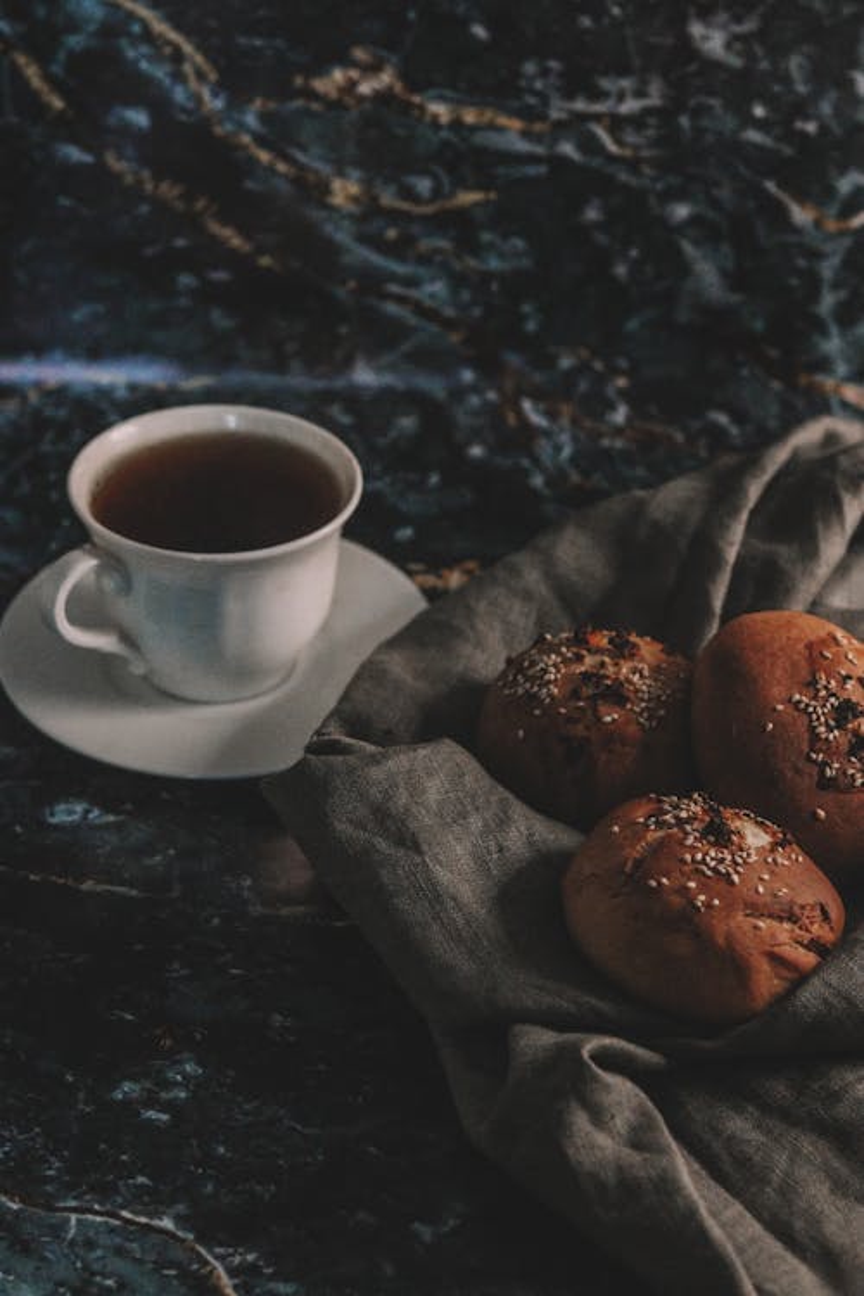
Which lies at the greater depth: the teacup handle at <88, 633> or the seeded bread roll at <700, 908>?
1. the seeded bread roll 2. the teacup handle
2.
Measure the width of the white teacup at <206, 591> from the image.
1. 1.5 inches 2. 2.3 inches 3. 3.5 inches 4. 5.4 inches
3.
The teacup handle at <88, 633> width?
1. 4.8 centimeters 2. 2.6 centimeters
2.
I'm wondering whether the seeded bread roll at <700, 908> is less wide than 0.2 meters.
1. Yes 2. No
1.
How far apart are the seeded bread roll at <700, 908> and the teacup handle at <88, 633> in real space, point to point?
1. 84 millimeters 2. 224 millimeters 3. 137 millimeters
2.
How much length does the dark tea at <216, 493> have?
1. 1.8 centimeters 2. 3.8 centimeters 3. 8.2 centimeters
3.
